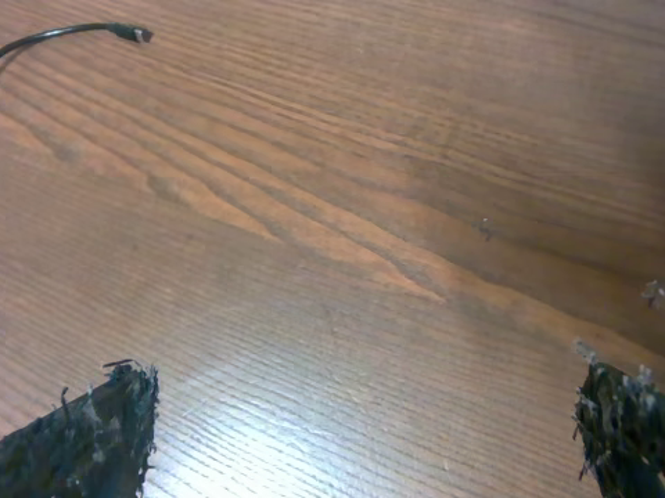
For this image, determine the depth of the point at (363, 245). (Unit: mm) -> 269
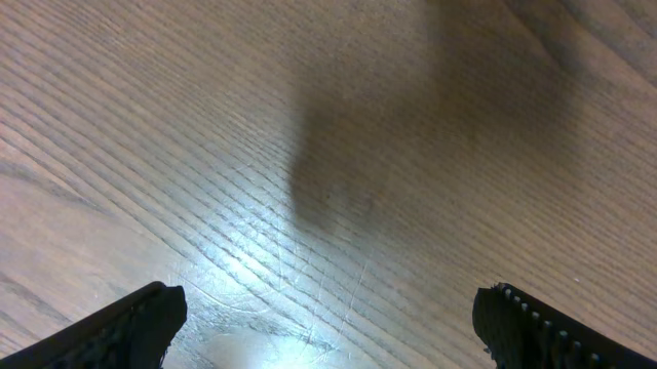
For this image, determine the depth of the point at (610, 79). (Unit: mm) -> 160
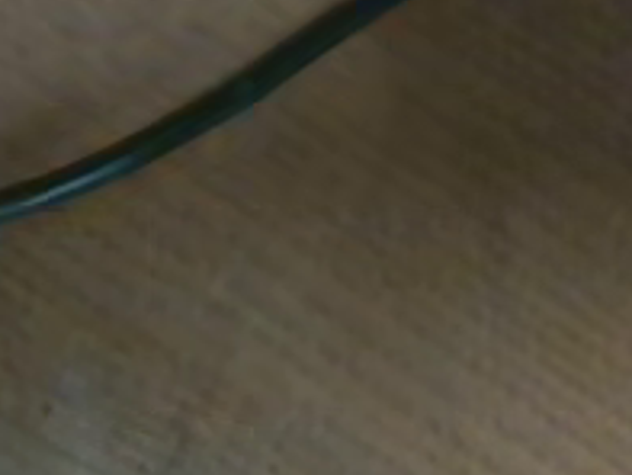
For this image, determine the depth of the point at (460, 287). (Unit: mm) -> 178
